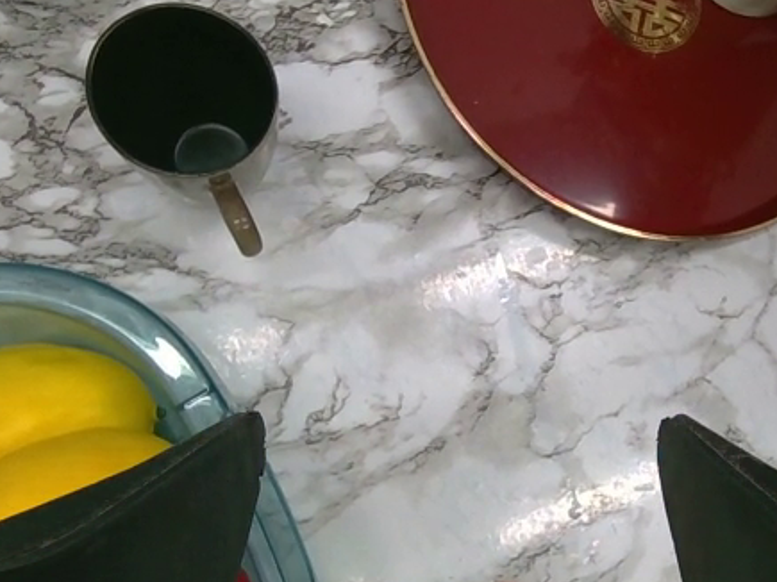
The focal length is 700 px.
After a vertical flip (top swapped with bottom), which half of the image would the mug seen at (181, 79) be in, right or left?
left
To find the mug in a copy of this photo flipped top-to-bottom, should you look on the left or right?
left
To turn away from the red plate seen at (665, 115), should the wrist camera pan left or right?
left
